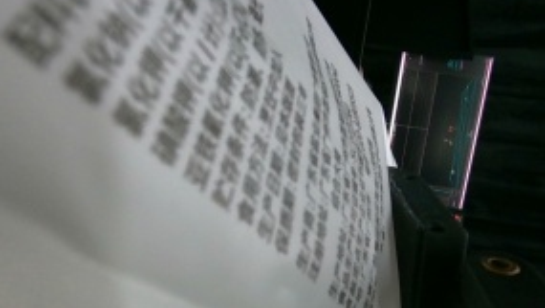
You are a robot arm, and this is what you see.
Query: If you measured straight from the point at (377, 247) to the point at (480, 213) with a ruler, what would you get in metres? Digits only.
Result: 2.70
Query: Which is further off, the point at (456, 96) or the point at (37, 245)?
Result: point at (456, 96)
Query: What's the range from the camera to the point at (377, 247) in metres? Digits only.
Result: 0.09
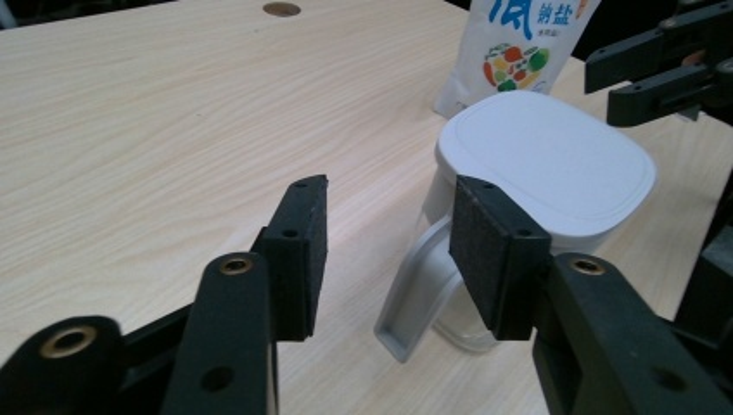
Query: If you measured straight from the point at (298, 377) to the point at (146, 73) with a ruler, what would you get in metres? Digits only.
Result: 0.32
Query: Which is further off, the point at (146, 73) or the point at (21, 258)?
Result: point at (146, 73)
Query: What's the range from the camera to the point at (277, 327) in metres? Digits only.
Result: 0.08
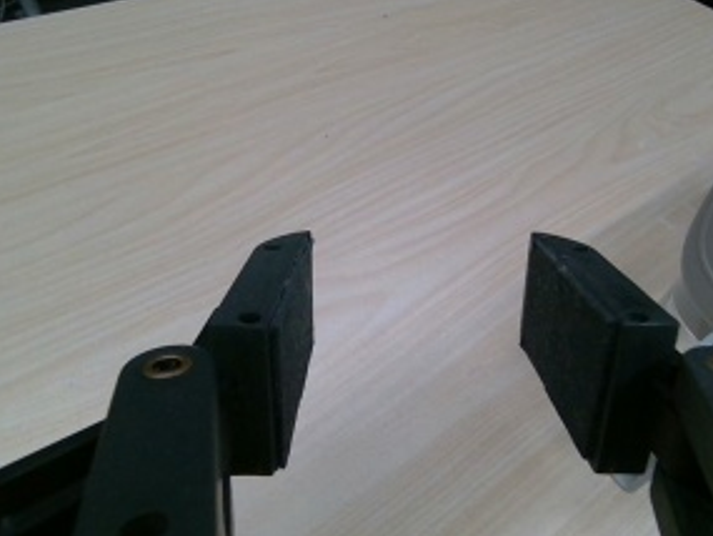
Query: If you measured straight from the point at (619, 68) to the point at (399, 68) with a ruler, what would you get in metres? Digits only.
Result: 0.19
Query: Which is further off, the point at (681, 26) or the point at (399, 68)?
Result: point at (681, 26)
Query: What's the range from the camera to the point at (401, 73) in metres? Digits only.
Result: 0.41
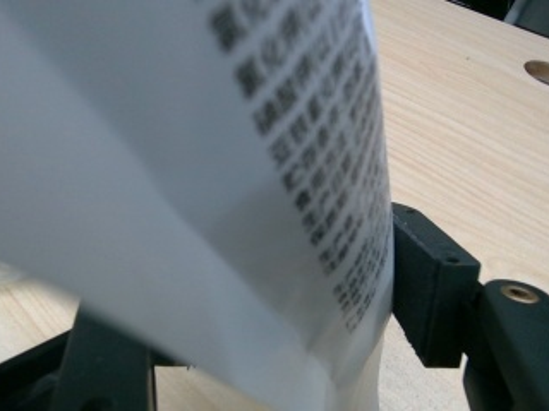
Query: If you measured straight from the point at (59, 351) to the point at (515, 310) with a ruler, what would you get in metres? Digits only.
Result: 0.08
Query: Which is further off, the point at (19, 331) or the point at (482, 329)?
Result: point at (19, 331)
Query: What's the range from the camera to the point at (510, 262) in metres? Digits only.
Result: 0.21
